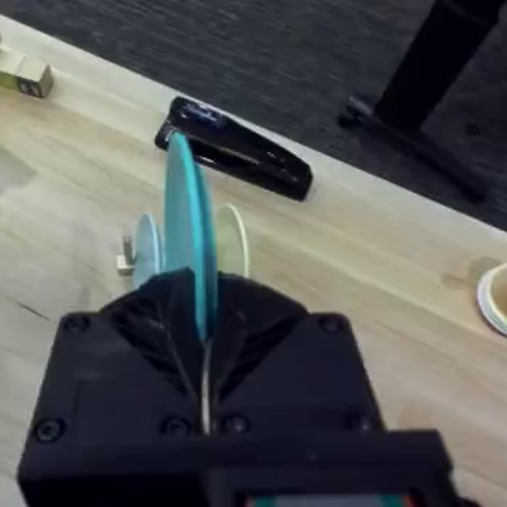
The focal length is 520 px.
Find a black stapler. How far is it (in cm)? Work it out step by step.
Pixel: (230, 148)
Opposite edges: (165, 120), (312, 177)
Span in pixels = sqrt((312 - 165)^2 + (177 - 120)^2) = 158 px
Real span: about 17.2 cm
Distance = focal length * real span / span in pixels = 520 * 17.2 / 158 = 56.6 cm
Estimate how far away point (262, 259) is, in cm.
54.9
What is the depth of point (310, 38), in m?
1.903
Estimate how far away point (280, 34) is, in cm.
190.0
